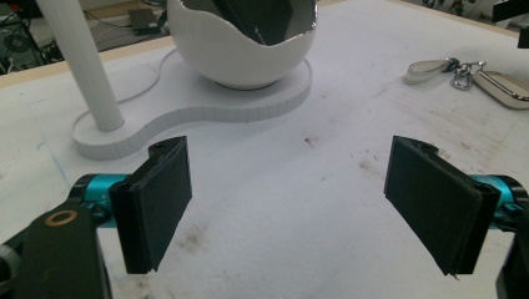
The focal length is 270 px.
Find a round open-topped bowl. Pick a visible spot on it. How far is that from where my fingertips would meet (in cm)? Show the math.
Where the fingertips would meet: at (287, 167), depth: about 11.4 cm
Round open-topped bowl: at (243, 39), depth: about 20.4 cm
Ahead = object depth - fingertip depth = 20.4 - 11.4 = 9.0 cm
Right of the fingertips: about -2.5 cm
Down from the fingertips: about -9.1 cm
Total distance = sqrt(ahead^2 + right^2 + down^2) = sqrt(9.0^2 + (-2.5)^2 + (-9.1)^2) = 13.0 cm
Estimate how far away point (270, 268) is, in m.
0.16
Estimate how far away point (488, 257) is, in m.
0.17
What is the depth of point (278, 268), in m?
0.16
